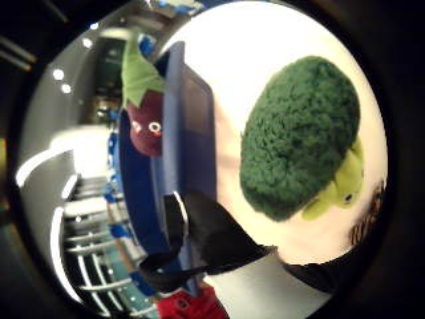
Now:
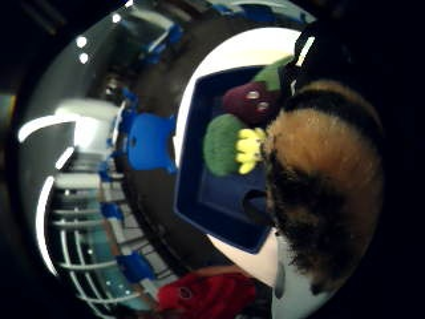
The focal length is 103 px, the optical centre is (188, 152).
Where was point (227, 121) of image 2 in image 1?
moved
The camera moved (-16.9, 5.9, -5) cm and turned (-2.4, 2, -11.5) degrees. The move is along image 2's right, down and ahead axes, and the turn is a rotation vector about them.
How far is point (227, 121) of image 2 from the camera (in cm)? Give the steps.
Match in image 1: it moved, so can't triangulate
Depth by eye ≈ 20.5 cm
